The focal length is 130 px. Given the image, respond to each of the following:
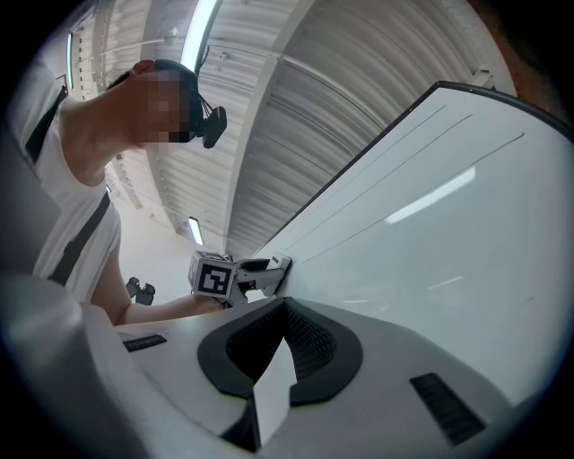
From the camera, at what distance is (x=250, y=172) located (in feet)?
5.818

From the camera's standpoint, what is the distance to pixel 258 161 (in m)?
1.627

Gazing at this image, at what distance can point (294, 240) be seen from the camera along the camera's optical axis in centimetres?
41.8

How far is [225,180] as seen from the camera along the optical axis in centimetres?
197.1

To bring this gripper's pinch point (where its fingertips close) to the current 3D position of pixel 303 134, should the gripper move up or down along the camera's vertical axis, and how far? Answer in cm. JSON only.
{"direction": "up", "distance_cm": 104.1}

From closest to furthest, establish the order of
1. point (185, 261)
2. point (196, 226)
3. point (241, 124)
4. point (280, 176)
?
1. point (241, 124)
2. point (280, 176)
3. point (196, 226)
4. point (185, 261)

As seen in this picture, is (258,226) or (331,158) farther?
(258,226)

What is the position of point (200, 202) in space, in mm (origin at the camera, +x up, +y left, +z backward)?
(519, 1773, -2491)

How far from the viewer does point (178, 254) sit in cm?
318.6

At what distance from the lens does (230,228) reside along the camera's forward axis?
301.2cm

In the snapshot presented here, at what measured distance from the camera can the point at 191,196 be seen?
2399 millimetres

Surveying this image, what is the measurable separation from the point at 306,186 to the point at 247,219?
55.16 inches

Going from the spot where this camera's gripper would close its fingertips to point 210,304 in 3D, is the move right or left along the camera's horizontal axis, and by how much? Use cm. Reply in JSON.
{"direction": "left", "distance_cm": 14.6}

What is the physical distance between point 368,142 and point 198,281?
67.89 inches

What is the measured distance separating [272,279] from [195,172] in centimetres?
243.6

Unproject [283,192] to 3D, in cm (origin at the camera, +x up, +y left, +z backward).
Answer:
(51.2, 4.5, -193.7)

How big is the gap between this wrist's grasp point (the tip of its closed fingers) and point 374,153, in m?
0.340

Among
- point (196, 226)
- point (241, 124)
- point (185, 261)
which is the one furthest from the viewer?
point (185, 261)

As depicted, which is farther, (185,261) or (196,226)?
(185,261)

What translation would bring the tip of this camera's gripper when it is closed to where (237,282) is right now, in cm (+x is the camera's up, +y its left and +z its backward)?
(-6.3, 9.7, -15.7)

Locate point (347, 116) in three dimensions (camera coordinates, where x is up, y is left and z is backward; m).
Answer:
(1.087, -0.591, -1.040)

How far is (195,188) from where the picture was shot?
2.214 meters

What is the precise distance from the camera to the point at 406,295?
104 millimetres

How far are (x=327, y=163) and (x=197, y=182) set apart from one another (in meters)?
2.142

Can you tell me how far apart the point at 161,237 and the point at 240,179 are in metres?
3.386

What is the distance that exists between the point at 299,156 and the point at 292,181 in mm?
363

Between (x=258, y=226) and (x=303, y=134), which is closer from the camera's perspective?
(x=303, y=134)
